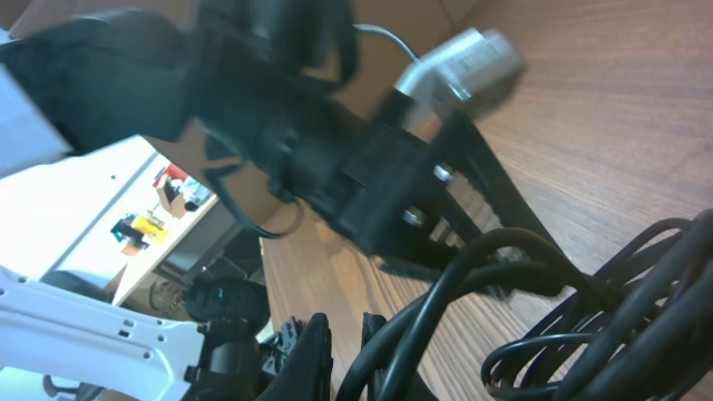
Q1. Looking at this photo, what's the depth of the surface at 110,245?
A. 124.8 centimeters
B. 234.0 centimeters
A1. B

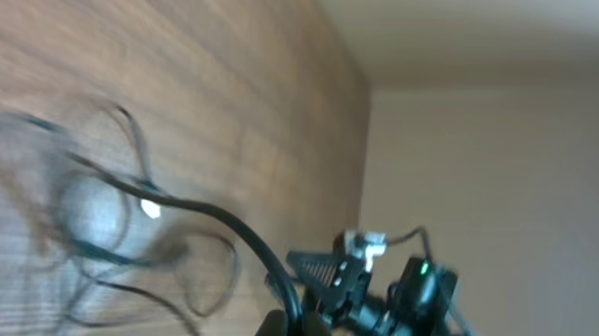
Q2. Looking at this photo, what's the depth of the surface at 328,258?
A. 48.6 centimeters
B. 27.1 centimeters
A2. A

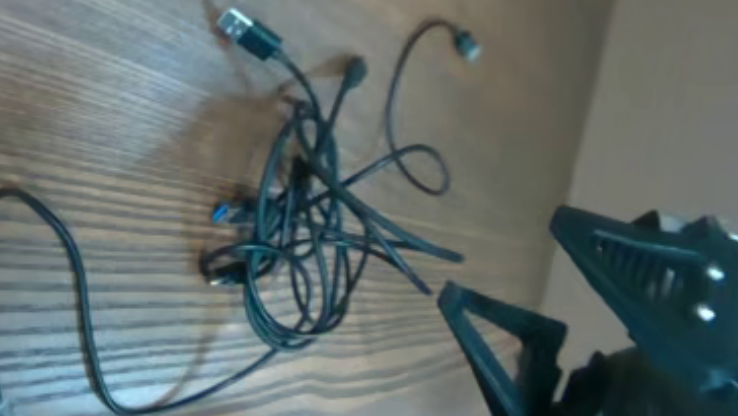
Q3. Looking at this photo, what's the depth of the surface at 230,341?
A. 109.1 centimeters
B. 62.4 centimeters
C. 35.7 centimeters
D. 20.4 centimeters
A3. C

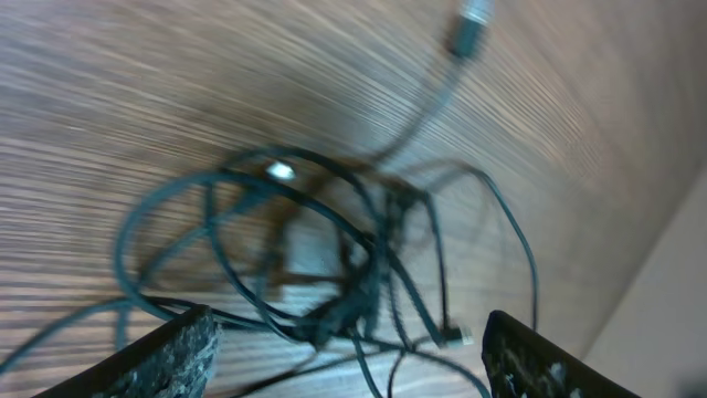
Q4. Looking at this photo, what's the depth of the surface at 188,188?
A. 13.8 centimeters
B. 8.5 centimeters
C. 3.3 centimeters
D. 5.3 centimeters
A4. A

